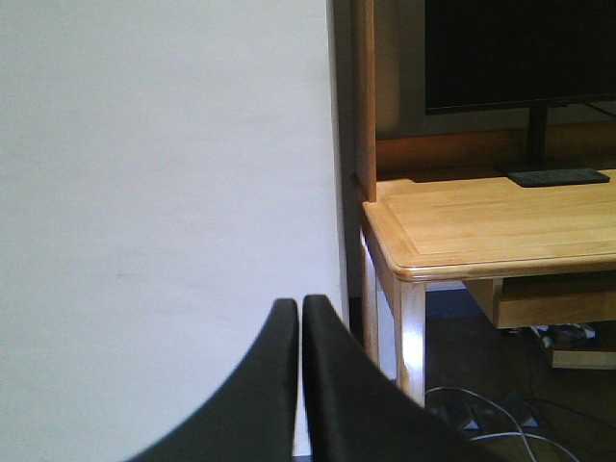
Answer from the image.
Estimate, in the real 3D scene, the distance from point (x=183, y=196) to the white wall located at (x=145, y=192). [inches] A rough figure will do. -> 3
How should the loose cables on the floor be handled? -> Lift them gently, without yanking.
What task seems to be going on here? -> No clear task can be made out, as the view just shows a pale panel beside a desk.
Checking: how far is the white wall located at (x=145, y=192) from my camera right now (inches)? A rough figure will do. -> 36
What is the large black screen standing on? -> The screen is standing on a wooden desk.
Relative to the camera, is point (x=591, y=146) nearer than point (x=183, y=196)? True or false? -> false
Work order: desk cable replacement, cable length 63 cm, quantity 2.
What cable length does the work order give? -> The work order gives a cable length of 63 cm.
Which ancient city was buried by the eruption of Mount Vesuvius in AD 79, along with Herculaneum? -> Pompeii was buried by that eruption.
